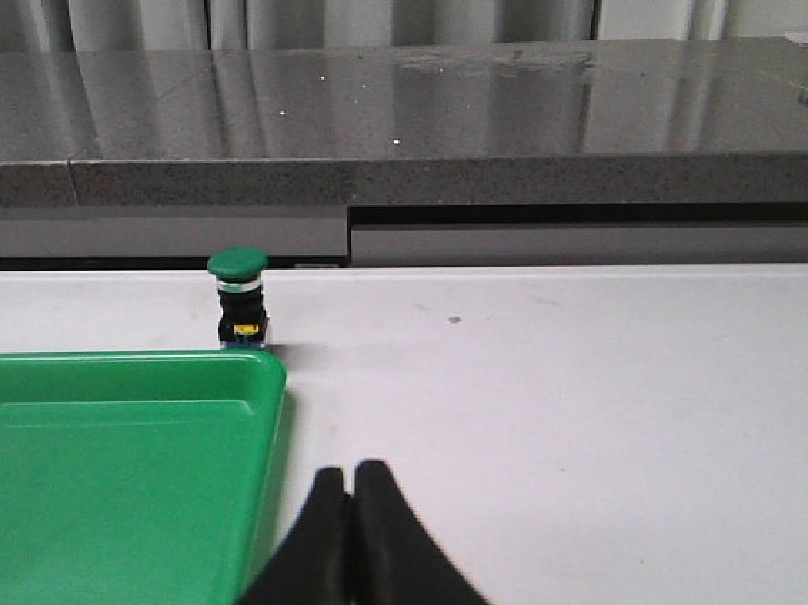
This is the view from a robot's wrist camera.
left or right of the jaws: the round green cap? left
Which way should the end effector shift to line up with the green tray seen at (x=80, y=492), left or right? left
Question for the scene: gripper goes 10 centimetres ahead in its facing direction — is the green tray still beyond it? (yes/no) Yes.
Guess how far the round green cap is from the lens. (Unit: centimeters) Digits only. 44
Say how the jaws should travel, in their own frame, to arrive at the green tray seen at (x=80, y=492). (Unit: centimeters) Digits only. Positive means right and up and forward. -14, -14, 22
